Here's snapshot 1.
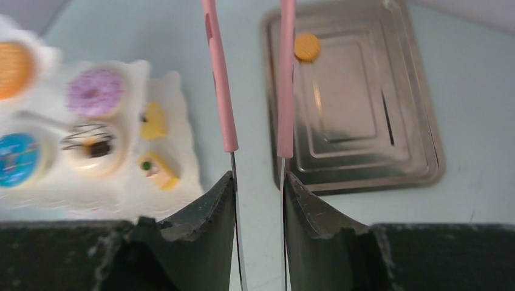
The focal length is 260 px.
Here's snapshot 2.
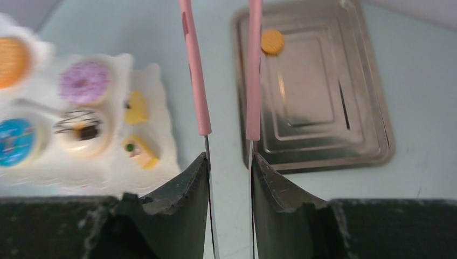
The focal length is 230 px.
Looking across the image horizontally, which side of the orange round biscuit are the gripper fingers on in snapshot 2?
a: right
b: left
a: right
